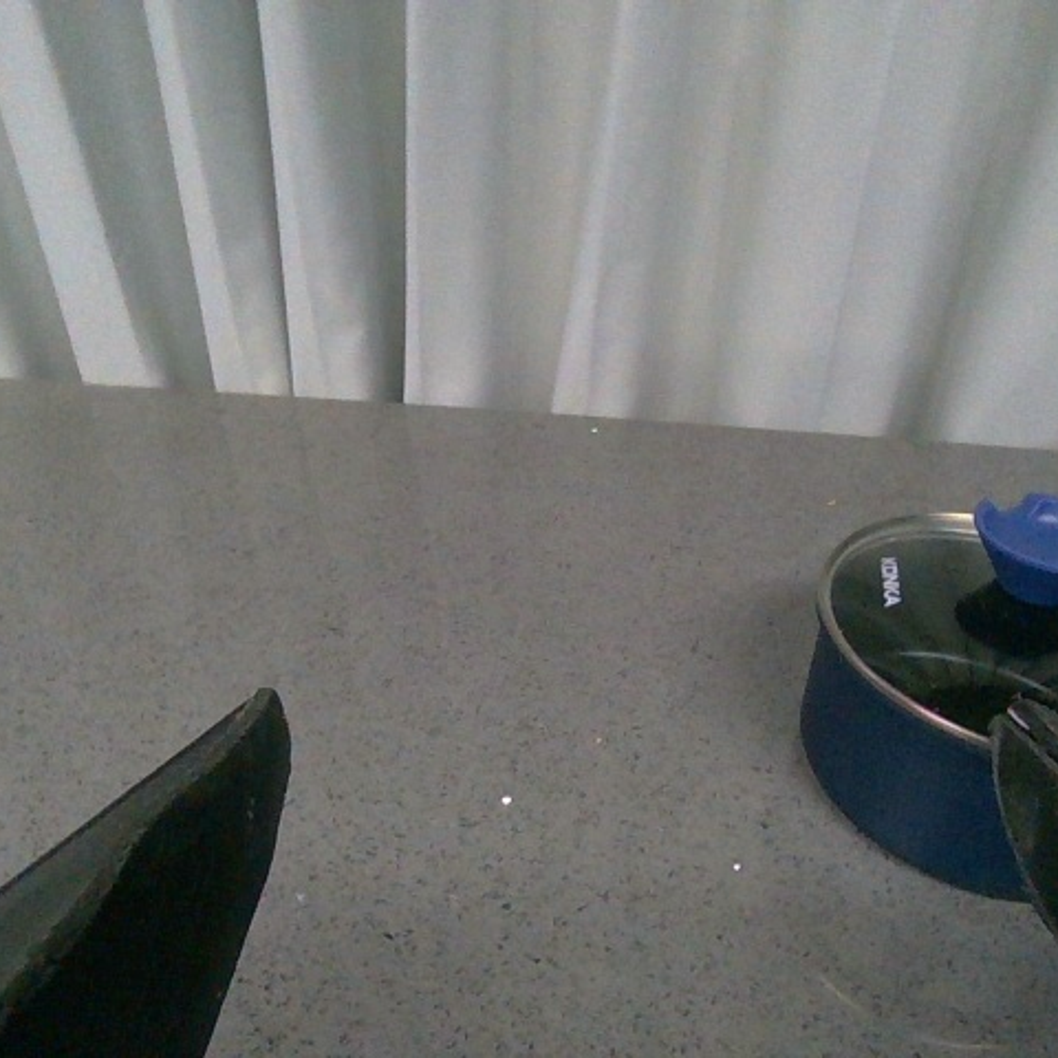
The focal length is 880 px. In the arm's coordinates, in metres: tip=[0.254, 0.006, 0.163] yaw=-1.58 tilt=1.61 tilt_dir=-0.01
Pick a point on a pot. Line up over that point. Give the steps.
Pot: pixel (907, 752)
Spot straight below the gripper: below the picture
Gap right in the picture: about 0.133 m
Gap up in the picture: about 0.182 m
Picture right, in the arm's axes = (cos(yaw), sin(yaw)) = (cos(-1.58), sin(-1.58)) = (-0.009, -1.000)
Picture up, in the arm's axes = (-sin(yaw), cos(yaw)) = (1.000, -0.009)
Move = gap right * picture right + gap up * picture up = 0.133 * (-0.009, -1.000) + 0.182 * (1.000, -0.009) = (0.181, -0.135) m
Target = tip + move = (0.254, 0.006) + (0.181, -0.135) = (0.435, -0.129) m
Length of the move = sqrt(0.181^2 + (-0.135)^2) = 0.226 m
Lined up before the move (within 0.02 m)? 0.226 >= 0.02, so no
